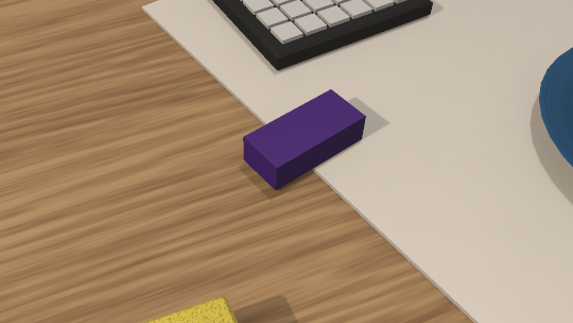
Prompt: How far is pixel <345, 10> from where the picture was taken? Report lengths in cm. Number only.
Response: 46.2

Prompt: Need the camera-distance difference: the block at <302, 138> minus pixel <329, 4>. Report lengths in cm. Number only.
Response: -9.3

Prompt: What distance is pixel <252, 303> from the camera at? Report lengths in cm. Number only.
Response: 32.4

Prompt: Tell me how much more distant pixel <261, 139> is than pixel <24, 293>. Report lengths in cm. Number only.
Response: 4.9

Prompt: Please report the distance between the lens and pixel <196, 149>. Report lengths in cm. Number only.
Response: 39.2

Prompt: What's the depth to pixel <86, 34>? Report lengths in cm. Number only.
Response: 46.3

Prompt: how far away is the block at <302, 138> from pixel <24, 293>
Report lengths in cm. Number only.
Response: 16.7

